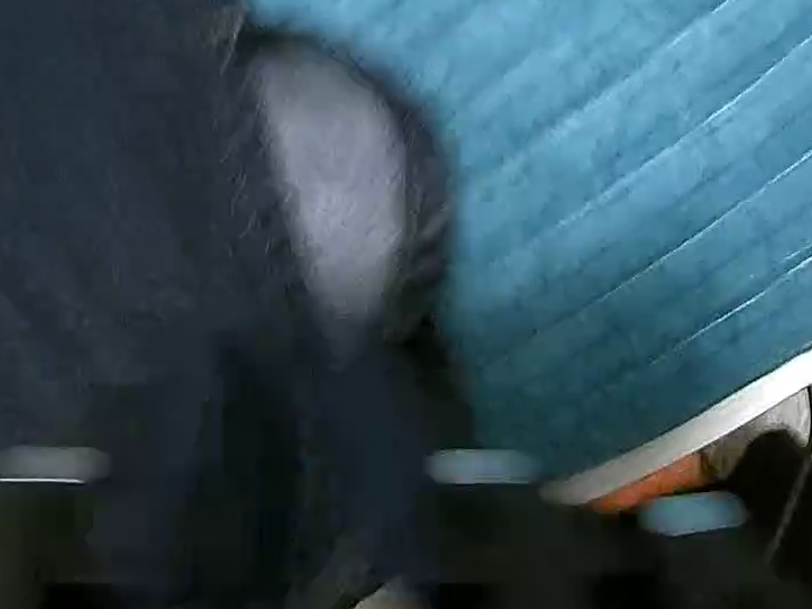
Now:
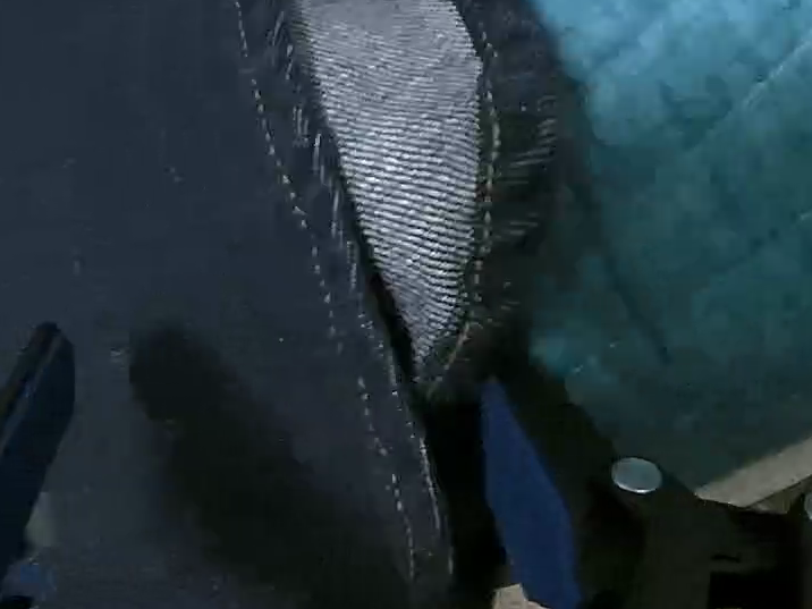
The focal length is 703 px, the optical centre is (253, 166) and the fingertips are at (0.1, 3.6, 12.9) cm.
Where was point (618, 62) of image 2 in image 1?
[487, 174]
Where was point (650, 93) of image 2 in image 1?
[505, 200]
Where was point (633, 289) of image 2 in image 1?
[467, 341]
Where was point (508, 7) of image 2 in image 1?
[421, 123]
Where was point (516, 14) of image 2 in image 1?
[417, 126]
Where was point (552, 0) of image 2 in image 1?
[447, 123]
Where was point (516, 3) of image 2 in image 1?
[417, 118]
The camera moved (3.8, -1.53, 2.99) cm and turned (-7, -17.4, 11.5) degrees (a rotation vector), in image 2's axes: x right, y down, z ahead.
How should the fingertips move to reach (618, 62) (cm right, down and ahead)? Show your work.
Match in image 1: (487, 174)
Lens distortion: too large to triangulate
Depth by eye ≈ 11.5 cm
Right of the camera ≈ 6.7 cm
Down from the camera ≈ -1.9 cm
From the fingertips = (right, down, depth) - fingertips = (6.7, -1.9, 11.5) - (0.1, 3.6, 12.9) = (6.6, -5.5, -1.4) cm
Is that point where the fingertips would close? no
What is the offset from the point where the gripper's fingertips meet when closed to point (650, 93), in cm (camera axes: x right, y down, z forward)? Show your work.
Match in image 1: (505, 200)
Lens distortion: too large to triangulate
Depth by eye ≈ 11.0 cm
Right of the camera ≈ 7.1 cm
Down from the camera ≈ -1.3 cm
From the fingertips = (right, down, depth) - fingertips = (7.1, -1.3, 11.0) - (0.1, 3.6, 12.9) = (7.0, -4.9, -1.9) cm
Is that point where the fingertips would close? no
